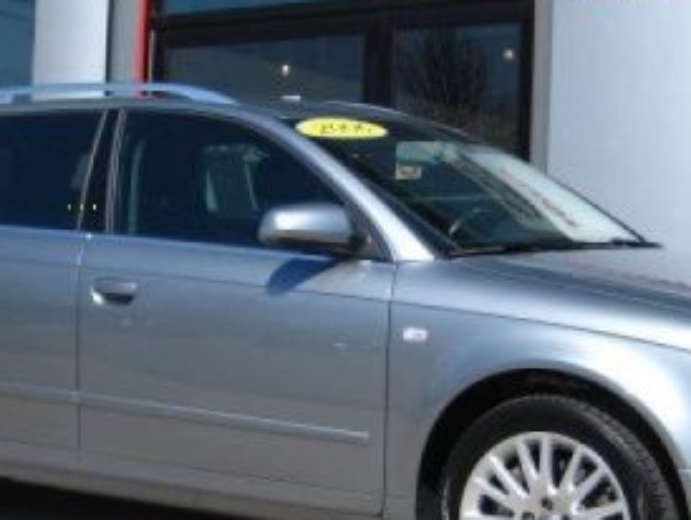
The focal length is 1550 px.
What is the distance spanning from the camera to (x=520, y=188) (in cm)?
598

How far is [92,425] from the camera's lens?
566 cm

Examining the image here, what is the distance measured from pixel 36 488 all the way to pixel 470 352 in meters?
3.24

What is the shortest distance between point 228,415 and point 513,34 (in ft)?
16.3

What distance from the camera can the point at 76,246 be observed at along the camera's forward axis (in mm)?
5806

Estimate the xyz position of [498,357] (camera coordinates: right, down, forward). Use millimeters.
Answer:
(468, 298, 4736)

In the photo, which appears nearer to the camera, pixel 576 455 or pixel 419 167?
pixel 576 455

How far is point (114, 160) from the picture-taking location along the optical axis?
5919 millimetres

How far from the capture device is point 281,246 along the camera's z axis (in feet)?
17.0

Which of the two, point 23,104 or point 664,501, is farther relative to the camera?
point 23,104

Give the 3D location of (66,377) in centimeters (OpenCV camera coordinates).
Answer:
(-103, 43, 572)

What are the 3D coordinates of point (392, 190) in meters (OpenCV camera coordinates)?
(0.16, -0.24, 5.35)

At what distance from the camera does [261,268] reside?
5315 millimetres

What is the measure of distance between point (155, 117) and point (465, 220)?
1.33m

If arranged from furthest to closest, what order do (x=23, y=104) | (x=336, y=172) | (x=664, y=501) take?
(x=23, y=104) > (x=336, y=172) > (x=664, y=501)

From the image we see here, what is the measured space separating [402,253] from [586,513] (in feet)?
3.48

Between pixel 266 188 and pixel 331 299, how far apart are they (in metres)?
0.62

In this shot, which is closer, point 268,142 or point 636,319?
point 636,319

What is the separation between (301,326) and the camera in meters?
5.15

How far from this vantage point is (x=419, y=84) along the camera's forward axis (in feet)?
32.9

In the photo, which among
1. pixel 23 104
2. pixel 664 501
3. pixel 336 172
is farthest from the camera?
pixel 23 104

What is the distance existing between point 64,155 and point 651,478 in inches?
109

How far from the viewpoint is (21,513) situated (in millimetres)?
6752
